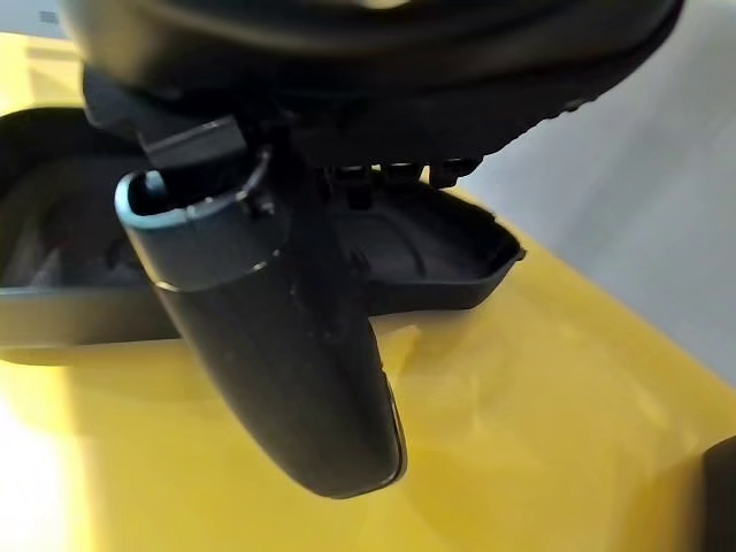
<question>What's the length of the vector from point x=375, y=145 to point x=298, y=284?
[A] 6 centimeters [B] 3 centimeters</question>
<answer>[B] 3 centimeters</answer>
<question>What's the camera depth reading for point x=375, y=145?
[A] 1 centimeter [B] 3 centimeters [C] 7 centimeters [D] 2 centimeters</question>
<answer>[C] 7 centimeters</answer>
<question>Is point x=298, y=284 more distant from the camera than 20 centimeters?
[A] Yes [B] No</question>
<answer>[B] No</answer>
<question>I'd like to know the distance between point x=330, y=165 and point x=245, y=293.
[A] 7 centimeters [B] 3 centimeters</question>
<answer>[B] 3 centimeters</answer>
<question>Report the point-to-point distance between point x=307, y=385 and point x=171, y=170.
[A] 9 centimeters [B] 5 centimeters [C] 3 centimeters</question>
<answer>[B] 5 centimeters</answer>
<question>If I'm looking through this camera, how far away is point x=171, y=170?
[A] 11 centimeters [B] 6 centimeters [C] 3 centimeters [D] 2 centimeters</question>
<answer>[B] 6 centimeters</answer>
<question>Would point x=245, y=293 be more than 10 centimeters from the camera in this shot?
[A] No [B] Yes</question>
<answer>[A] No</answer>
<question>Is point x=259, y=347 more than 15 centimeters from where the picture was taken?
[A] No [B] Yes</question>
<answer>[A] No</answer>
